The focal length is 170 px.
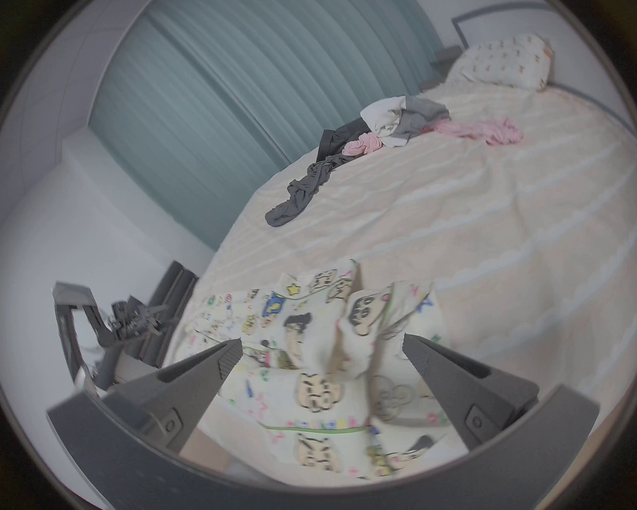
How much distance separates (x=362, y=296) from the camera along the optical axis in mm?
162

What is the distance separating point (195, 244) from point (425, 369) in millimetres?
2596

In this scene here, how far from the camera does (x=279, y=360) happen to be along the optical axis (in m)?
0.21

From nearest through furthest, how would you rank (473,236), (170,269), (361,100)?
(473,236)
(361,100)
(170,269)

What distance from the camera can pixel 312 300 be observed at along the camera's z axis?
0.21m

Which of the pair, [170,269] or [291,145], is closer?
[291,145]

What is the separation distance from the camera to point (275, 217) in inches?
19.53

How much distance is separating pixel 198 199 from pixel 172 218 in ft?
1.89

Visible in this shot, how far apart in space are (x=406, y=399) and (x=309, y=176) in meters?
0.58

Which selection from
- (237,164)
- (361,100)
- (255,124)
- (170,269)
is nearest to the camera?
(361,100)

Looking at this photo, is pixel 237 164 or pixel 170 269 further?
pixel 170 269

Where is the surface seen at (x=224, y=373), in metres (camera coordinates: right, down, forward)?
(-0.047, 0.059, 0.070)

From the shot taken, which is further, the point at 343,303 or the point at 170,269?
the point at 170,269

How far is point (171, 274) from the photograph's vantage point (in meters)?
1.63

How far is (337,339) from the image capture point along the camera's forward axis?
14.1 centimetres

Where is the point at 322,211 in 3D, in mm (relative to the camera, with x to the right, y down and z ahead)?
(12, -108, 408)

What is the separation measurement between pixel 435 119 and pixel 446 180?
0.29 metres

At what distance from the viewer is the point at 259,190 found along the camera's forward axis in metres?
1.24

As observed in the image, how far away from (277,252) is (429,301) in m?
0.34

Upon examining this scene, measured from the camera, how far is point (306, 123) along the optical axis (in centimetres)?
118.5

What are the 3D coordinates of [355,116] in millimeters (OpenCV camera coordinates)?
(306, -1117, 1136)

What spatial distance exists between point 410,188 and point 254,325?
13.46 inches

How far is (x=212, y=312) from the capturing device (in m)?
0.40
